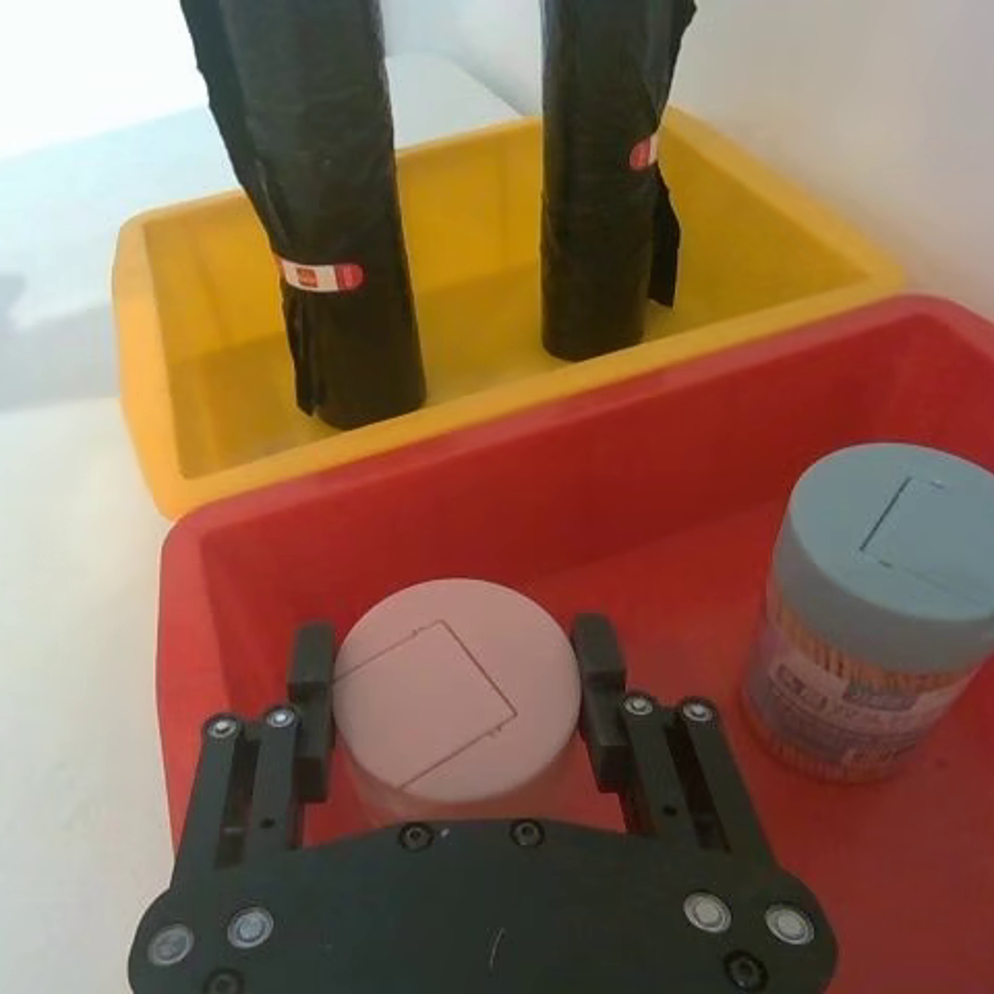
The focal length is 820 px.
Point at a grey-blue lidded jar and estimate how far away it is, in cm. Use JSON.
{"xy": [895, 568], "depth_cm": 16.2}
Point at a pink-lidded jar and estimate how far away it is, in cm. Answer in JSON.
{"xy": [440, 715], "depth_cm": 15.8}
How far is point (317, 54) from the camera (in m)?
0.21
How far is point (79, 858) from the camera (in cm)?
22.5
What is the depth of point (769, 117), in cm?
33.5
